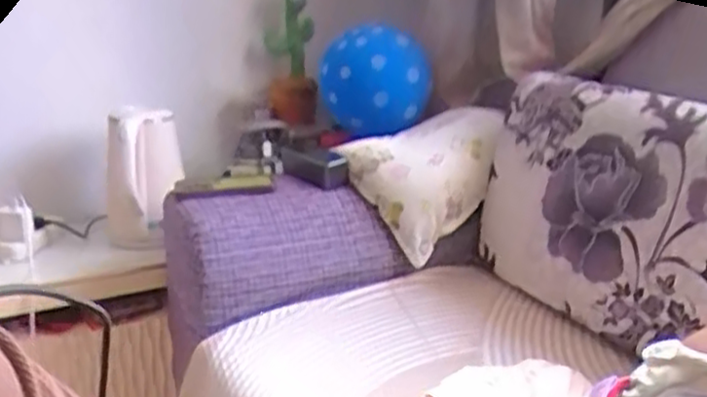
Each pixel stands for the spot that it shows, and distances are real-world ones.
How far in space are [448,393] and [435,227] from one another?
0.34 metres

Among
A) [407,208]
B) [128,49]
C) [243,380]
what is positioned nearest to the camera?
[243,380]

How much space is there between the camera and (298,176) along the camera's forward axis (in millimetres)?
1275

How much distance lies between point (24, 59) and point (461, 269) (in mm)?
958

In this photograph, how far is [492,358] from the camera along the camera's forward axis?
1.00 metres

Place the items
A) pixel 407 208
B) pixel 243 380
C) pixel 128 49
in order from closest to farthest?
pixel 243 380
pixel 407 208
pixel 128 49

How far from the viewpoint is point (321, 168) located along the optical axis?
4.086ft

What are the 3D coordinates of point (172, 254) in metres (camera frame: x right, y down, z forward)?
(-0.299, 0.093, 1.215)

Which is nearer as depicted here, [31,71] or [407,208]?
[407,208]

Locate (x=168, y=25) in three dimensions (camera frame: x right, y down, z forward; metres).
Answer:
(-0.360, -0.337, 1.432)

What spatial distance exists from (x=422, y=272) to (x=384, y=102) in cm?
32.2

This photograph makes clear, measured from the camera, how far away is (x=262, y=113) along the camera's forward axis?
1473 millimetres

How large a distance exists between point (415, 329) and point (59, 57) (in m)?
0.91

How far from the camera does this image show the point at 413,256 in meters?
1.19

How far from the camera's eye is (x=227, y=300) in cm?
108.1

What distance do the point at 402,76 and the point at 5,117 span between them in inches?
30.96

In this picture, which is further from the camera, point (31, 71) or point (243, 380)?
point (31, 71)

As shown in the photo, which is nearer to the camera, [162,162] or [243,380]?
[243,380]

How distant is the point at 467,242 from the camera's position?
1.23m

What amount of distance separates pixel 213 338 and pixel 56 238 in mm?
483

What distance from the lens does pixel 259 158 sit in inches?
55.62

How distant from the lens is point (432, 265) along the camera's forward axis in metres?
1.27

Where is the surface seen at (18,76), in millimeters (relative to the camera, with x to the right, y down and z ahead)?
(-667, -244, 1466)
